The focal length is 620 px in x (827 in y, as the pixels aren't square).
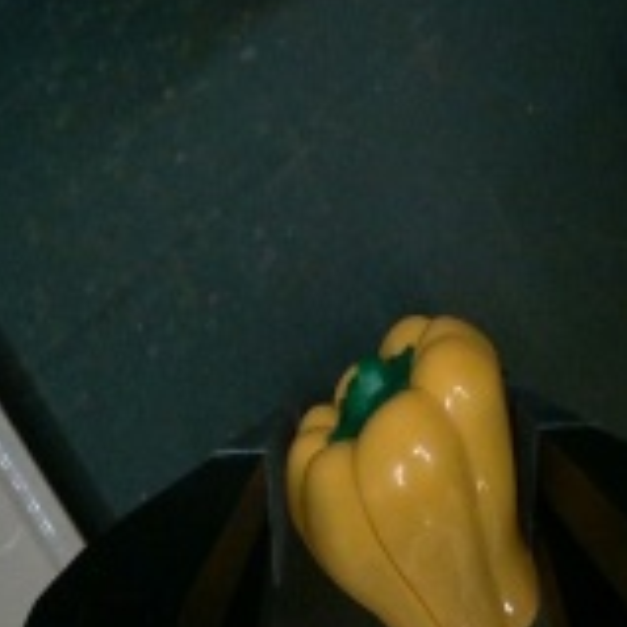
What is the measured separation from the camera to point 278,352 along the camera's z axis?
0.17m

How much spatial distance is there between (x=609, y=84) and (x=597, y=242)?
34 millimetres

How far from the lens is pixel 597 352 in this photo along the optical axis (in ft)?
0.56

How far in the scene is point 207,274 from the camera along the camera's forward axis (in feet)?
0.55

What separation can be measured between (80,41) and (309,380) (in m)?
0.09

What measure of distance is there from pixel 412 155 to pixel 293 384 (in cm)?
5.7

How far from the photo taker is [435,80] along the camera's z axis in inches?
6.64

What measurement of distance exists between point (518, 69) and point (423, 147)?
32 millimetres

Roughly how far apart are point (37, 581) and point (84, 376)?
0.04m

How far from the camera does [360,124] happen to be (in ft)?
0.55

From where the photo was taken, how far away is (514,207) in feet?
0.56

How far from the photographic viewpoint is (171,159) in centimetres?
16.6

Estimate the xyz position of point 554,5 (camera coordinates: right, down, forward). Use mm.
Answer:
(68, -65, 170)

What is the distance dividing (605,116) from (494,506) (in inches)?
4.03

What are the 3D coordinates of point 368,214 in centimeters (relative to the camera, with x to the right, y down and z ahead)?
(1.5, -2.0, 16.8)

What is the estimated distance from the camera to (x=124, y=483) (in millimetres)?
165

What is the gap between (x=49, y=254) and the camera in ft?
0.54

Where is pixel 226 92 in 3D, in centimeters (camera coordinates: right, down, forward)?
(-2.3, -4.4, 16.6)
